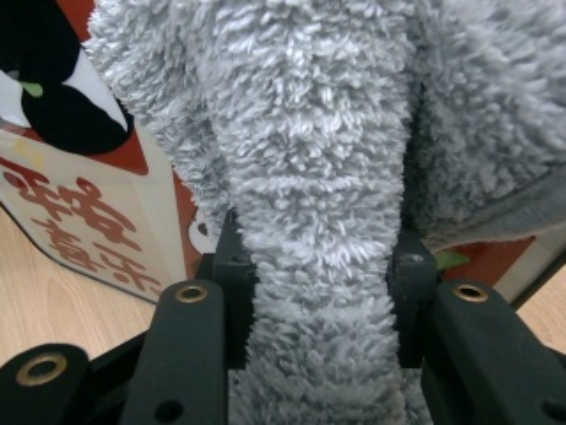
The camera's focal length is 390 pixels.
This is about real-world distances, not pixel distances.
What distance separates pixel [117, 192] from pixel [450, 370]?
About 17.0 centimetres apart.
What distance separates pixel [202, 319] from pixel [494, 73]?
About 6.4 centimetres apart.
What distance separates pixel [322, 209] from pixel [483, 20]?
About 4.0 centimetres apart.
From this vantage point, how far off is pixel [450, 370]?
Depth: 6.6 centimetres.
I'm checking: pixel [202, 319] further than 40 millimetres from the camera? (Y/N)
Y
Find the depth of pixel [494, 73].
Estimated at 6.3 centimetres.
